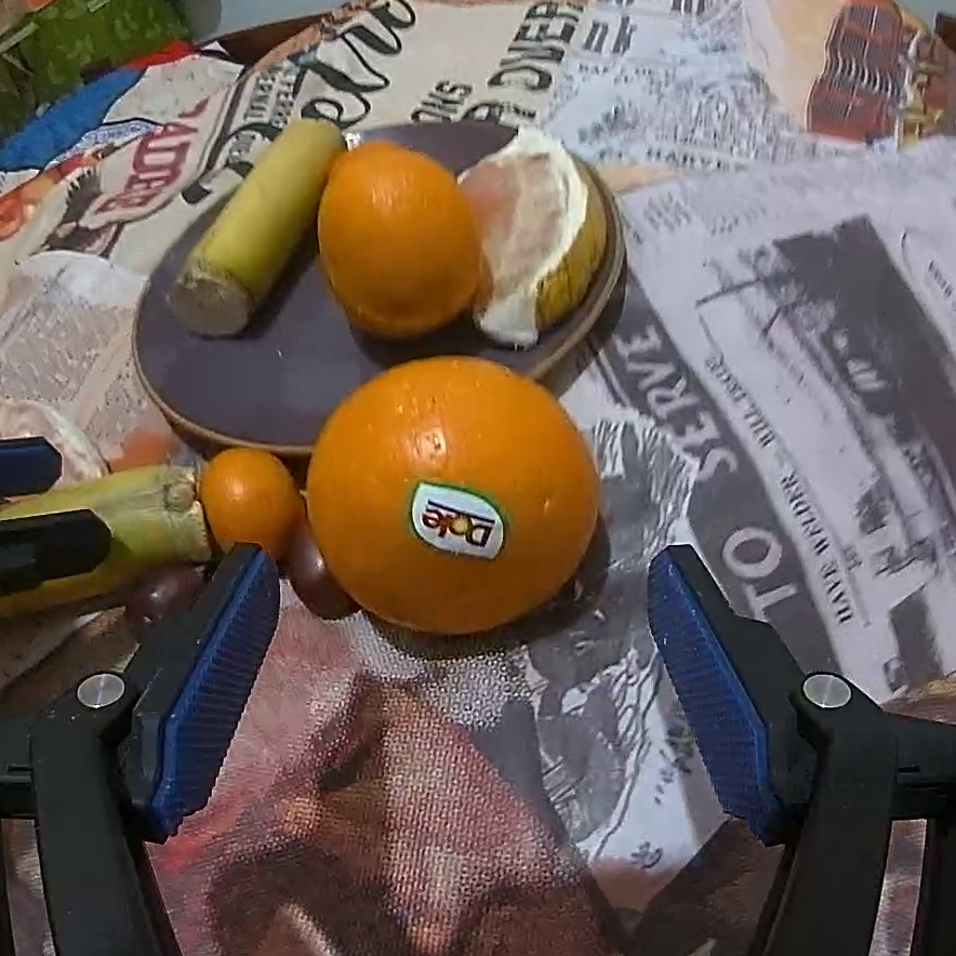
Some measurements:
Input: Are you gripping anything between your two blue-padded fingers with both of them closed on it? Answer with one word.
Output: No
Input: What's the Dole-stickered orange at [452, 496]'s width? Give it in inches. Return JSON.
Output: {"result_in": 2.4}
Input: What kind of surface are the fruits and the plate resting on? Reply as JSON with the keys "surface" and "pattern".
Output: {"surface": "tablecloth", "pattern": "printed newspaper-style text and pictures"}
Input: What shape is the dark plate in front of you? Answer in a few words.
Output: Round
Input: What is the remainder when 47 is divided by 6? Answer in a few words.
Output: 5
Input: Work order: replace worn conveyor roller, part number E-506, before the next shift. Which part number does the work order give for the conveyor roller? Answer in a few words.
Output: E-506
